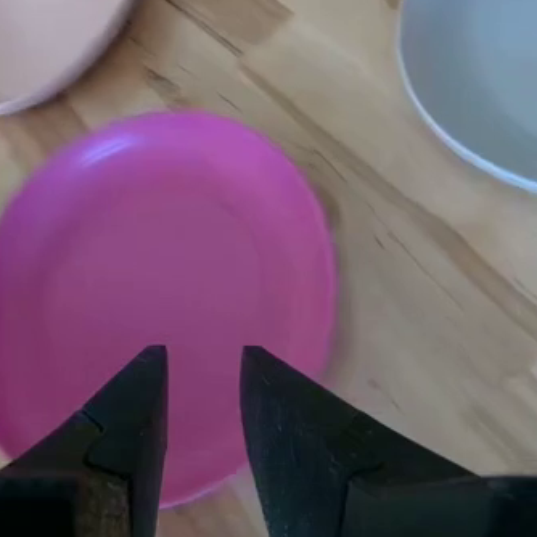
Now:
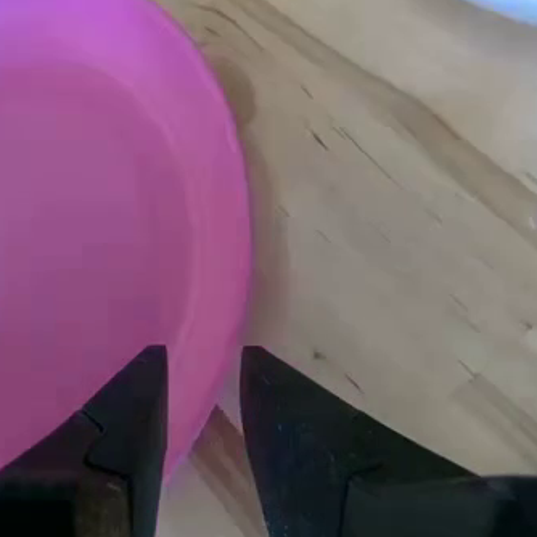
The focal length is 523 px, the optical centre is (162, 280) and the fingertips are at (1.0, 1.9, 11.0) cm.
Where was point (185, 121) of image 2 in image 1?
[293, 223]
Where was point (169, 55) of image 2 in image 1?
[283, 178]
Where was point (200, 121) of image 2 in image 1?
[303, 225]
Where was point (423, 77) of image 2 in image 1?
[451, 210]
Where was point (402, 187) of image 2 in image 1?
[434, 279]
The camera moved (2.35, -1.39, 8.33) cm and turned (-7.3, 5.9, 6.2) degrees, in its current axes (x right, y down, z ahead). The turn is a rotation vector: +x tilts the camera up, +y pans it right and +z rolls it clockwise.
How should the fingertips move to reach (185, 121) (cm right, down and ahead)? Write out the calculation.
Same point in image 1: (293, 223)
Lens distortion: small
Corrected for the turn = (293, 223) rotated by (7.3, -5.9, -6.2) degrees = (229, 145)
Disparity in x = 229 - 185 = 44 px
Pixels from centre = 229 - 162 = 67 px
Depth = (focal length · move right - pixels from centre · move ahead) / disparity = (523 · 2.35 - 67 · 8.33) / 44 = (1229.05 - 558.11) / 44 = 670.94 / 44 = 15.2 cm
Right of the camera = (x - centre x) · depth / focal length = (185 - 162) · 15.2 / 523 = 0.7 cm
Down from the camera = (y - centre y) · depth / focal length = (121 - 280) · 15.2 / 523 = -4.6 cm
Offset = (right, down, depth) - fingertips = (0.7, -4.6, 15.2) - (1.0, 1.9, 11.0) = (-0.3, -6.5, 4.2) cm
Between the fingers? no
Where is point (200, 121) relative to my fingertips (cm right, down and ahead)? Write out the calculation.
Same point in image 1: (303, 225)
Lens distortion: small
Corrected for the turn = (303, 225) rotated by (7.3, -5.9, -6.2) degrees = (239, 146)
Disparity in x = 239 - 200 = 39 px
Pixels from centre = 239 - 162 = 77 px
Depth = (focal length · move right - pixels from centre · move ahead) / disparity = (523 · 2.35 - 77 · 8.33) / 39 = (1229.05 - 641.41) / 39 = 587.64 / 39 = 15.1 cm
Right of the camera = (x - centre x) · depth / focal length = (200 - 162) · 15.1 / 523 = 1.1 cm
Down from the camera = (y - centre y) · depth / focal length = (121 - 280) · 15.1 / 523 = -4.6 cm
Offset = (right, down, depth) - fingertips = (1.1, -4.6, 15.1) - (1.0, 1.9, 11.0) = (0.1, -6.5, 4.1) cm
Between the fingers? no
